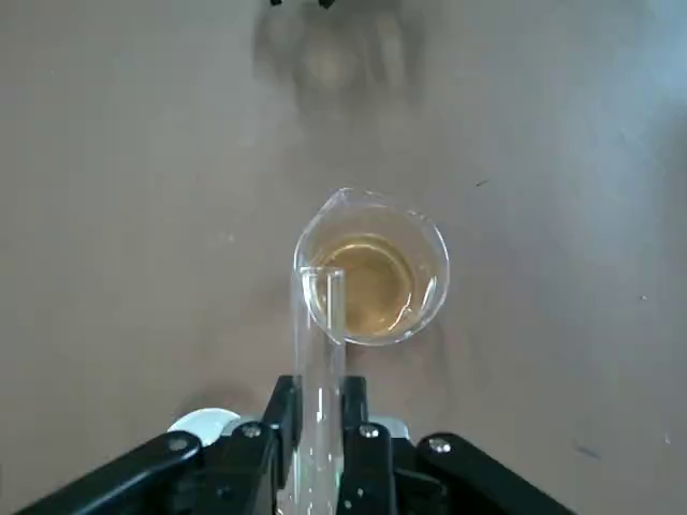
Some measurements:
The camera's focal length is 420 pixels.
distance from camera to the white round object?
0.261 meters, roughly.
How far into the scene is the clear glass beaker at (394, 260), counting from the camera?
I'd estimate 0.281 meters.
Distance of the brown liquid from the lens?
Estimated at 0.290 meters.
